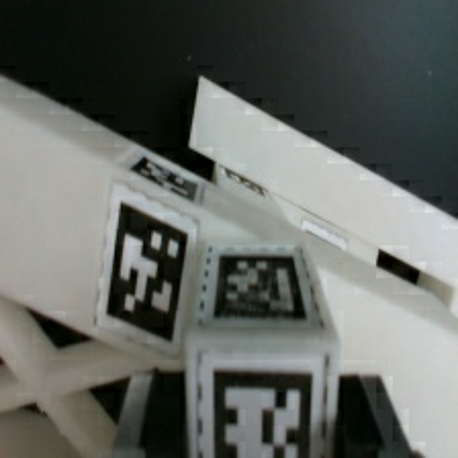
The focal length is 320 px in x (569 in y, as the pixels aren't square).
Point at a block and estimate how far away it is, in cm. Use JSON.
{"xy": [262, 344], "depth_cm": 6.8}
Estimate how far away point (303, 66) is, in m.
0.186
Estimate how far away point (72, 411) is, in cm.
12.7
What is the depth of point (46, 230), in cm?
10.6
